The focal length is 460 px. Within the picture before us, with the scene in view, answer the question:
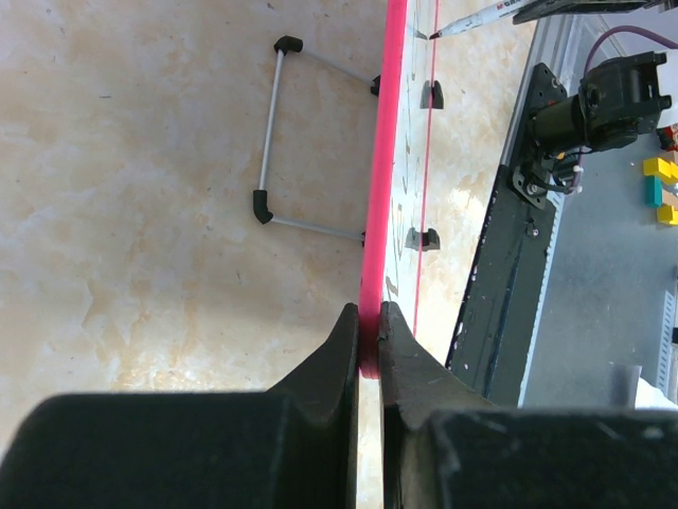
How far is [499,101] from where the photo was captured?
1.790 feet

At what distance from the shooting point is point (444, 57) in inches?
19.54

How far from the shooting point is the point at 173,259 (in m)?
0.318

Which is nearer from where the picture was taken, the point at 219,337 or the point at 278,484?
the point at 278,484

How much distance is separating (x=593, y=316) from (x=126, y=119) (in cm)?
60.8

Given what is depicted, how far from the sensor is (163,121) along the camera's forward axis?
0.323 meters

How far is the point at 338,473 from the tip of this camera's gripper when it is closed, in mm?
96

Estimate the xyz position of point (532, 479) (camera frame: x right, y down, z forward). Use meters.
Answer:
(0.013, 0.015, 0.029)

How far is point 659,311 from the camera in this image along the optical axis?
74.1cm

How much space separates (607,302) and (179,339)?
59.5 cm

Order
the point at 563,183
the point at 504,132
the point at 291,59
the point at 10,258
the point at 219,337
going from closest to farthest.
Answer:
1. the point at 10,258
2. the point at 219,337
3. the point at 291,59
4. the point at 504,132
5. the point at 563,183

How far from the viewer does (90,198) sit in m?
0.294

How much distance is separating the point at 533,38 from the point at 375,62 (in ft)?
0.994

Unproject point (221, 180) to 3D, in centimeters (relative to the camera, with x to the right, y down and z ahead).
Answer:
(-8.5, -5.4, 34.2)

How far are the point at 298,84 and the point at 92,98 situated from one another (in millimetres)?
156

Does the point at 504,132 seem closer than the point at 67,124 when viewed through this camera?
No

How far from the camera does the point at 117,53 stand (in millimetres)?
310

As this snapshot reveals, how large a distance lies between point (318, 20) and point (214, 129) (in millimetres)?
150

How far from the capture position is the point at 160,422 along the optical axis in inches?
1.31

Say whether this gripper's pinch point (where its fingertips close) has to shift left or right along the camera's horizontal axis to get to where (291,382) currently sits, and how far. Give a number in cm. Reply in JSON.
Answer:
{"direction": "left", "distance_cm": 1.9}

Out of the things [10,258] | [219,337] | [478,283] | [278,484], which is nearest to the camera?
[278,484]

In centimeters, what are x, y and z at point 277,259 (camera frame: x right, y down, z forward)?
(-4.7, 0.4, 36.1)

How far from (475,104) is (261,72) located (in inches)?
10.49

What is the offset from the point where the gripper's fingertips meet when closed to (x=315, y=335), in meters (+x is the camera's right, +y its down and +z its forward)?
(-0.030, 0.046, 0.224)

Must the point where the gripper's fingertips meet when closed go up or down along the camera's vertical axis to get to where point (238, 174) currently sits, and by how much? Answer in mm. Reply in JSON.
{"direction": "up", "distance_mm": 80}

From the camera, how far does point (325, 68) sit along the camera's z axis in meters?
0.404

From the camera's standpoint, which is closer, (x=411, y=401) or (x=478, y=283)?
(x=411, y=401)
